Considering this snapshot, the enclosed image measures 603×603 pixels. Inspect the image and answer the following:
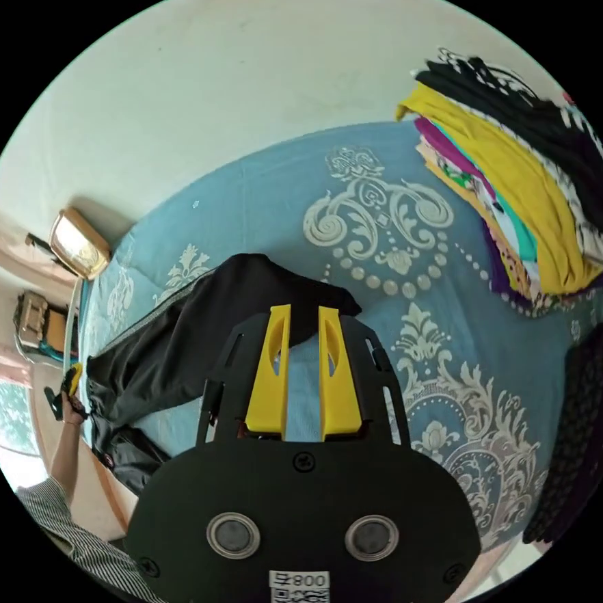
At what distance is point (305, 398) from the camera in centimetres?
24.8

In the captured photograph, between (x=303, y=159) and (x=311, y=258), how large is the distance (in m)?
0.295

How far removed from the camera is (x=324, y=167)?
378mm

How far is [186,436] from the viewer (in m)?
0.289

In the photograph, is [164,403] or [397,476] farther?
[164,403]

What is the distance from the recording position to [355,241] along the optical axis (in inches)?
11.83

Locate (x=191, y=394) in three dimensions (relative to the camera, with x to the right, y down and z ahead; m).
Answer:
(-0.210, 0.173, 0.302)

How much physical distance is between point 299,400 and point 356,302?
6.41 inches

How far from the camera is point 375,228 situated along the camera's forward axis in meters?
0.298

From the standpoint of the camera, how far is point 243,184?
0.437 meters

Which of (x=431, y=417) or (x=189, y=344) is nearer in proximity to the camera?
(x=431, y=417)

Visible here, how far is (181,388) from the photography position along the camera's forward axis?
312mm

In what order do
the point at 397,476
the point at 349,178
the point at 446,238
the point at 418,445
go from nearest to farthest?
the point at 397,476 < the point at 418,445 < the point at 446,238 < the point at 349,178

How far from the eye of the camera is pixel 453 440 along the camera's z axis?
0.163 metres

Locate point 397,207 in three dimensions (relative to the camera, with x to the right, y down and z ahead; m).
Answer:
(0.171, -0.171, 0.298)

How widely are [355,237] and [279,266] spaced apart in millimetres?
136

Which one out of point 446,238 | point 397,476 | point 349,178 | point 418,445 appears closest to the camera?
point 397,476

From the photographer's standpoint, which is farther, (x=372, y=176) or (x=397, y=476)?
(x=372, y=176)

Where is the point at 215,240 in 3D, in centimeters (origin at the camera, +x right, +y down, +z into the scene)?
(-19.6, -14.0, 40.5)

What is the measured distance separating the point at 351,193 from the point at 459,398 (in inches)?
15.25

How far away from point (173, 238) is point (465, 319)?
696mm

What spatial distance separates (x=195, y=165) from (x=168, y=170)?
107mm

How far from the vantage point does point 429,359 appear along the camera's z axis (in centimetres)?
21.3
